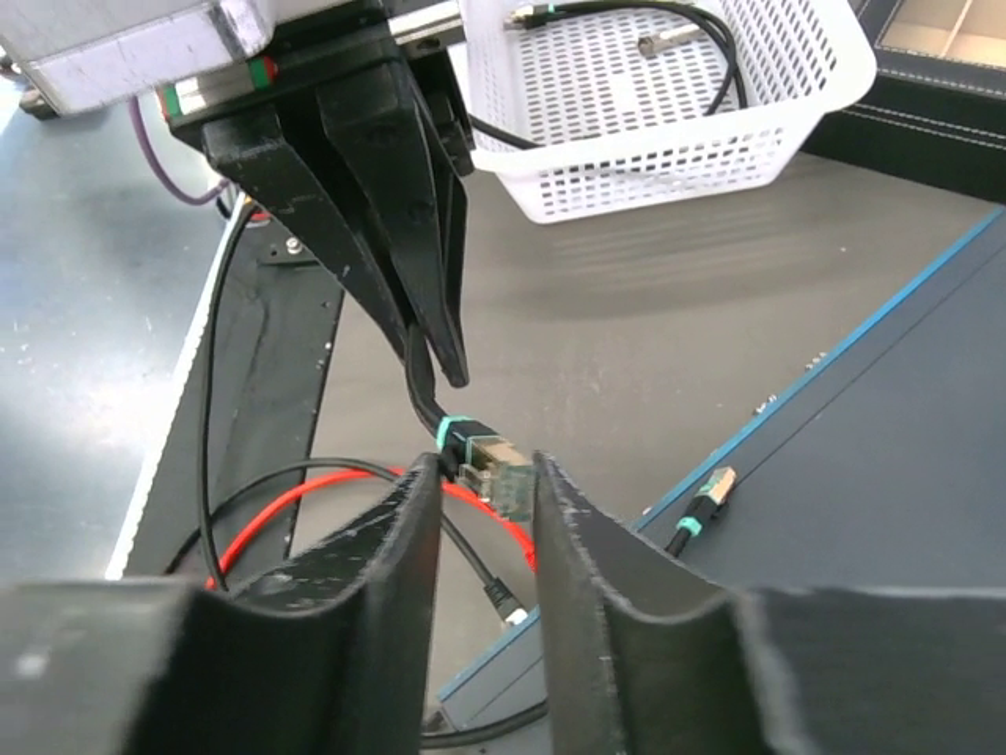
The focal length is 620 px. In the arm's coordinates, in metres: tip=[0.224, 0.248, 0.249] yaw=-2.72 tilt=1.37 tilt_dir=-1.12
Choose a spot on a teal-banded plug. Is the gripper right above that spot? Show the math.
Teal-banded plug: at (506, 472)
Spot straight below the gripper: (487, 466)
Gap right in the image ≈ 0.007 m
Gap up in the image ≈ -0.006 m
Image right, in the arm's axes = (cos(yaw), sin(yaw)) = (cos(-2.72), sin(-2.72)) = (-0.912, -0.409)
Image up, in the arm's axes = (-sin(yaw), cos(yaw)) = (0.409, -0.912)
Move = gap right × image right + gap up × image up = 0.007 × (-0.912, -0.409) + (-0.006) × (0.409, -0.912) = (-0.009, 0.003) m
New position = tip + move = (0.224, 0.248) + (-0.009, 0.003) = (0.215, 0.251) m
Distance to move = √((-0.009)² + 0.003²) = 0.009 m
Lined up (within 0.02 m)? 0.009 < 0.02, so yes
